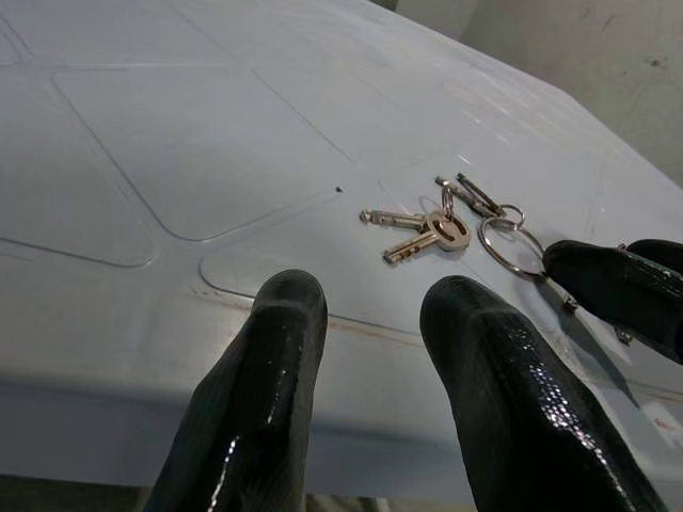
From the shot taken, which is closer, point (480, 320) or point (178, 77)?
point (480, 320)

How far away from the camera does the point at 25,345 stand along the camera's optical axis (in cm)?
9.0

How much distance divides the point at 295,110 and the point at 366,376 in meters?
0.174

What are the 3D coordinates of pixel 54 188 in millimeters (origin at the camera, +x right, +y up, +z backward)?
(-87, 20, -126)

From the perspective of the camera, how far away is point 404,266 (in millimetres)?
172

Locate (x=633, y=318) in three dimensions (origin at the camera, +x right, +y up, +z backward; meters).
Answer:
(0.122, -0.027, -0.184)

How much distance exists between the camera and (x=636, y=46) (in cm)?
97.6

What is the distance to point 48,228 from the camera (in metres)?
0.114

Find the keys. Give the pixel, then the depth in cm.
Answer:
(428, 229), 19.6 cm

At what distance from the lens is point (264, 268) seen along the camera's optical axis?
0.456 ft

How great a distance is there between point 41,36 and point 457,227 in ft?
0.677

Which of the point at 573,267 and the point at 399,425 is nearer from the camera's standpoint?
the point at 399,425

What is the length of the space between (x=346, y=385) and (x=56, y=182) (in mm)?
105

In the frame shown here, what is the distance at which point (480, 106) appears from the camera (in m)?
0.455

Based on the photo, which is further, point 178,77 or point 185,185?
point 178,77

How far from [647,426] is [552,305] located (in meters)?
0.058

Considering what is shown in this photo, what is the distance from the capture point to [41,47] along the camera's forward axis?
0.593ft

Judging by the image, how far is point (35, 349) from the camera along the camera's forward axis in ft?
0.295
